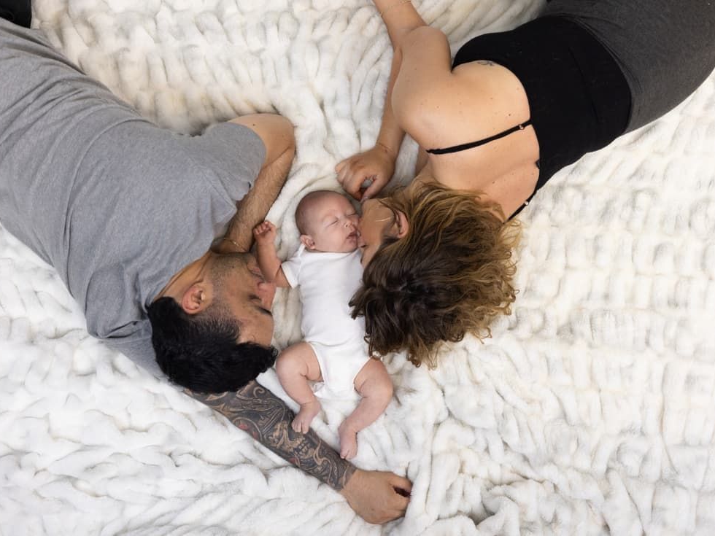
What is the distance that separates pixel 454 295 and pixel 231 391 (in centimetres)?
56

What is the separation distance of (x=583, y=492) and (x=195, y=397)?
994 millimetres

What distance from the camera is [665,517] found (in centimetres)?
157

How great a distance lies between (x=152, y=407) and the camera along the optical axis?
165 cm

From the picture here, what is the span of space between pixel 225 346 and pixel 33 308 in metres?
0.60

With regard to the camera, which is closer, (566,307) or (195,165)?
(195,165)

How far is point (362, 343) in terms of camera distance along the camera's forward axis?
1.62 m

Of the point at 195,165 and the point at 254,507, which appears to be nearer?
the point at 195,165

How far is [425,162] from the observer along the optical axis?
1.63m

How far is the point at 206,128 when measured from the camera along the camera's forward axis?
1728mm

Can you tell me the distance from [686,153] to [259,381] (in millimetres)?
1246

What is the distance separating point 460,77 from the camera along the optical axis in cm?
134

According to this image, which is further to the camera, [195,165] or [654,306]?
[654,306]

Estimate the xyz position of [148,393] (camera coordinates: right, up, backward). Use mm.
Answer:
(-533, -320, -1646)

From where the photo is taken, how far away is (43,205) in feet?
4.64

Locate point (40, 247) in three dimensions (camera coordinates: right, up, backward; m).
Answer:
(-0.77, 0.05, -1.57)

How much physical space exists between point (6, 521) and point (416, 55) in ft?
4.82

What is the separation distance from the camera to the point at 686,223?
5.36 feet

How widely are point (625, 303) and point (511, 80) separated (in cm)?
66

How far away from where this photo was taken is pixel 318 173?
1.70m

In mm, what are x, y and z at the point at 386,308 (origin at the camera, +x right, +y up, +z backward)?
(64, -90, -1439)
